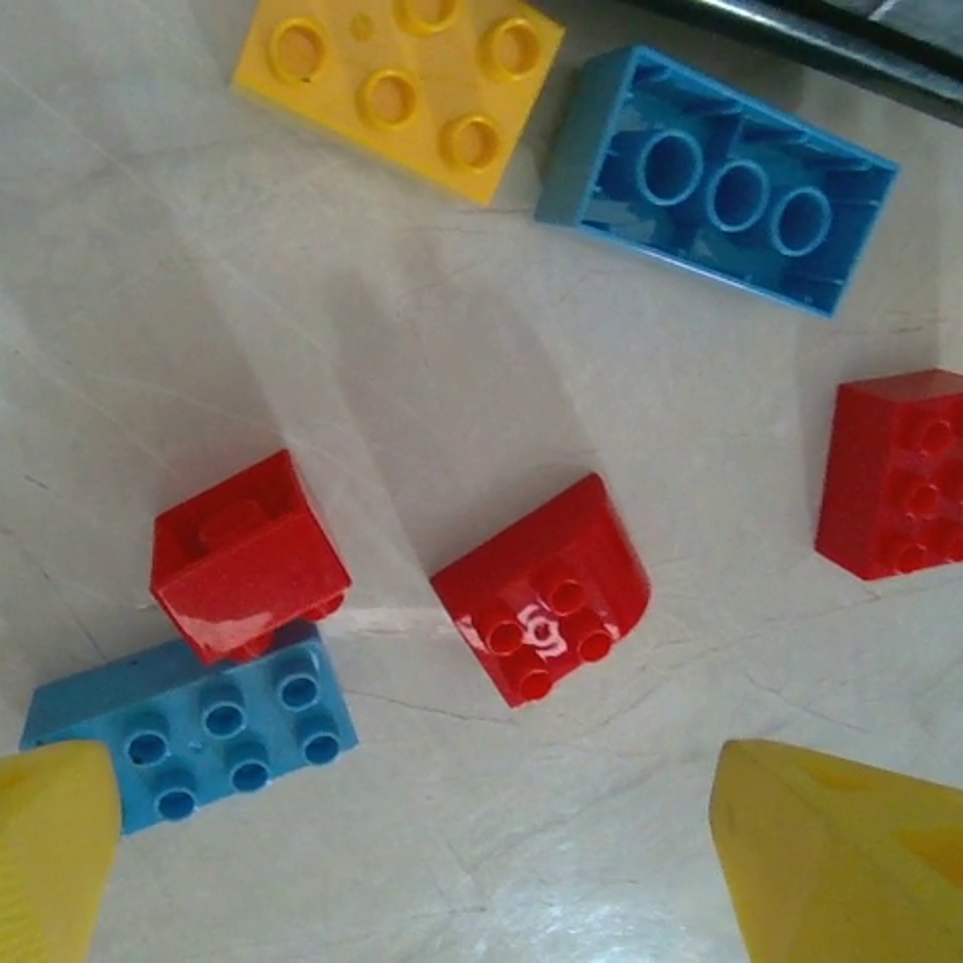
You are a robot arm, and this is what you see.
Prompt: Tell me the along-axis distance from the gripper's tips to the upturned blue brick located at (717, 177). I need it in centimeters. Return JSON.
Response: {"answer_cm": 8.7}

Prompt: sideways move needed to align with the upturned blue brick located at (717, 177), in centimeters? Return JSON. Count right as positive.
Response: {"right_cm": 5.7}

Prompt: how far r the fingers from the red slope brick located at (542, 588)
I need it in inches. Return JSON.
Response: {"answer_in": 3.3}

